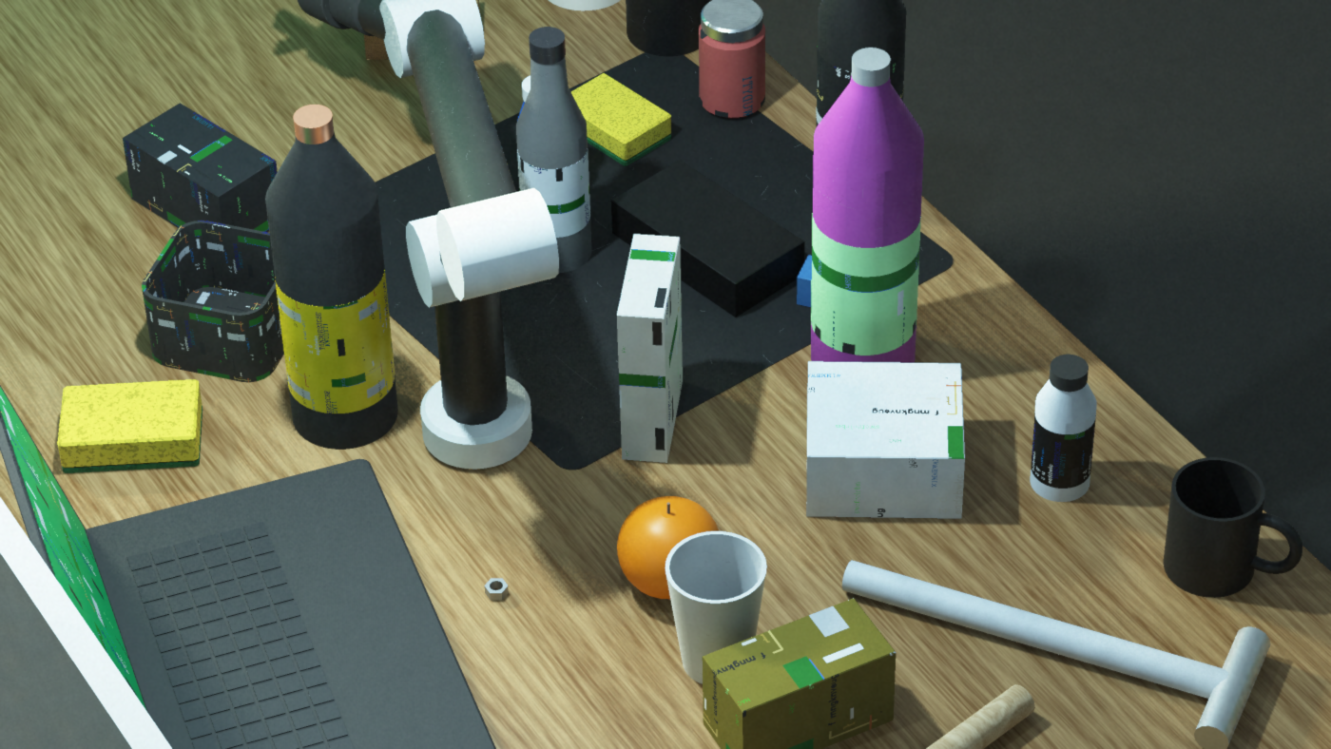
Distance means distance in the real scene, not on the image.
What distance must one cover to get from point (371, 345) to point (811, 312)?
372 mm

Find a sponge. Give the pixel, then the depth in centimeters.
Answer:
(621,120), 307.8 centimeters

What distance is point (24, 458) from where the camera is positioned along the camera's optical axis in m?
2.53

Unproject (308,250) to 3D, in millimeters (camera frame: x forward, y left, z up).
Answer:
(2663, 279, 97)

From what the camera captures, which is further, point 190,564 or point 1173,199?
point 1173,199

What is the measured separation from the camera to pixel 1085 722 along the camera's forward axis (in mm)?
2565

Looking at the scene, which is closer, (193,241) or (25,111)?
(193,241)

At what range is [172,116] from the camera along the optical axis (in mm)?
3027

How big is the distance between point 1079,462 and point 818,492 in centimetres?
21.0

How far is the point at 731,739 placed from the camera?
2.52 metres

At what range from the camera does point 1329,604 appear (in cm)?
265.2

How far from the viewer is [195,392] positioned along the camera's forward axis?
2.81 m

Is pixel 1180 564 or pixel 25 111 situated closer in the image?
pixel 1180 564

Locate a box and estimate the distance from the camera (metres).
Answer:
[712, 237], 2.937 metres

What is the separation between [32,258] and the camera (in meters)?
3.00

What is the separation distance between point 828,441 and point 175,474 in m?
0.54

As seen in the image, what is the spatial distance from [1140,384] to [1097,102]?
0.53 meters

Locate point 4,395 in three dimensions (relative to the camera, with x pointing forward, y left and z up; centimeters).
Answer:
(258.9, 50.2, -1.6)

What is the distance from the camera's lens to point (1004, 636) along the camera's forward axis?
8.595 feet
